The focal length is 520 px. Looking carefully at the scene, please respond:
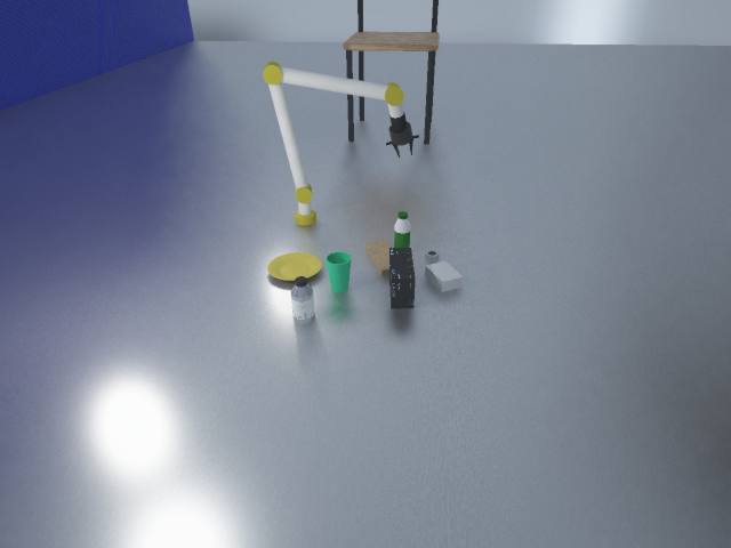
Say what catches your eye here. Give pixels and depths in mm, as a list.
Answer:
- box (443, 276): 1462 mm
- cup (338, 271): 1416 mm
- bottle (402, 231): 1587 mm

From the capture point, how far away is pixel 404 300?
1383 millimetres

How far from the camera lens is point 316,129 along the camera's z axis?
2.81 metres

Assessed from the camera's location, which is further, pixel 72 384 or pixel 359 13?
pixel 359 13

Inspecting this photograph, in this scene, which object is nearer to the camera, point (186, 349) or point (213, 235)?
point (186, 349)

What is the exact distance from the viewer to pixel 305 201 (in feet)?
5.84

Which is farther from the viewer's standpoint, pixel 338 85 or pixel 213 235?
pixel 213 235

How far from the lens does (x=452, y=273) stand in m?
1.48

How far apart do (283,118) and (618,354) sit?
116.8 centimetres

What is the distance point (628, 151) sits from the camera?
8.050 ft

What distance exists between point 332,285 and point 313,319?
0.14 meters

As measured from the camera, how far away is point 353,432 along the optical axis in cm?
104.1

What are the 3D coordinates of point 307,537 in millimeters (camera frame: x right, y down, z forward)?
(-95, 435, 855)

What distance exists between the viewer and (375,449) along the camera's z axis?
100.4 cm

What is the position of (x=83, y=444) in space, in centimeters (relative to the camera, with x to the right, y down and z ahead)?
(-55.5, 33.7, 102.1)

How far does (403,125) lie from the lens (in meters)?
1.66

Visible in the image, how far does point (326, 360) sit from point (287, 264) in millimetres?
461

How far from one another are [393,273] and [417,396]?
1.204 ft
